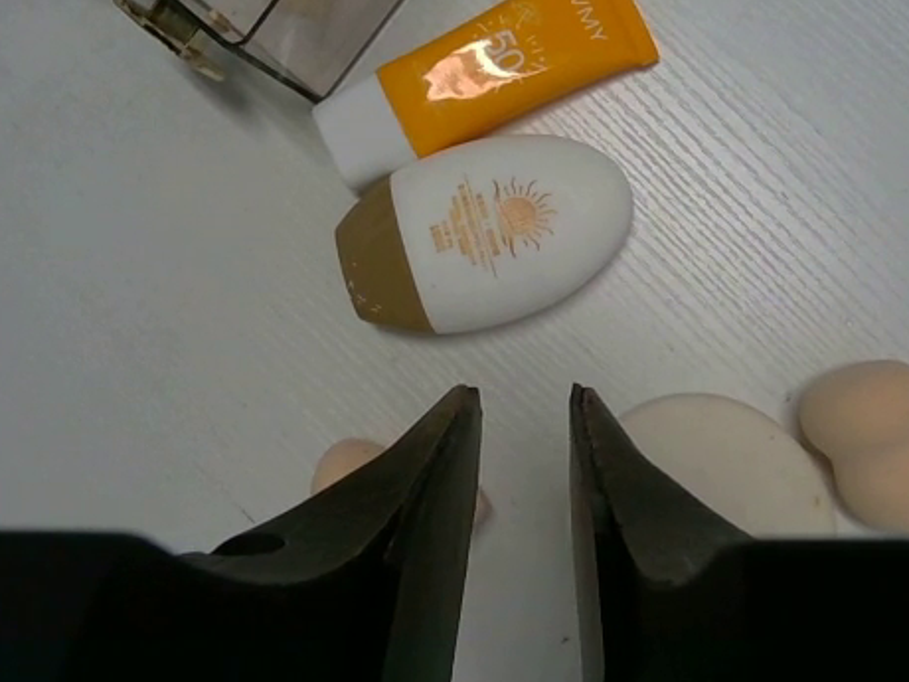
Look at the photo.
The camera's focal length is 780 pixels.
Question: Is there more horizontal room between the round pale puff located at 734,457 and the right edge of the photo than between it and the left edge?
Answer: No

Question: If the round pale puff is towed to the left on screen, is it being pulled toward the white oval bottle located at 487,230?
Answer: Yes

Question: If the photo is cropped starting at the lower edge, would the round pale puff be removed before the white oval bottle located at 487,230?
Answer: Yes

